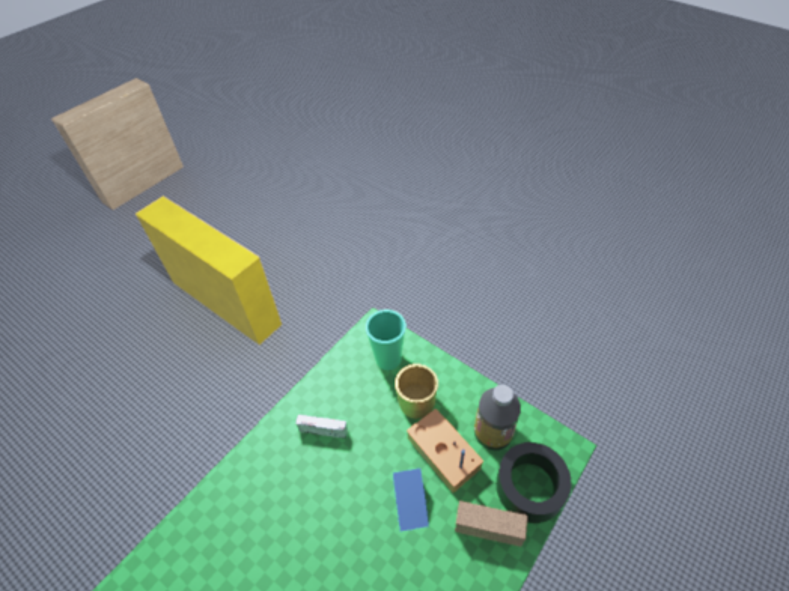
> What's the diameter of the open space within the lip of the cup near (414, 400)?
2.7 in
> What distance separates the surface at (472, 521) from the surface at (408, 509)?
4.0 in
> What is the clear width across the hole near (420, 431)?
0.8 in
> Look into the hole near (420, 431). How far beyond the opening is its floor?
0.2 in
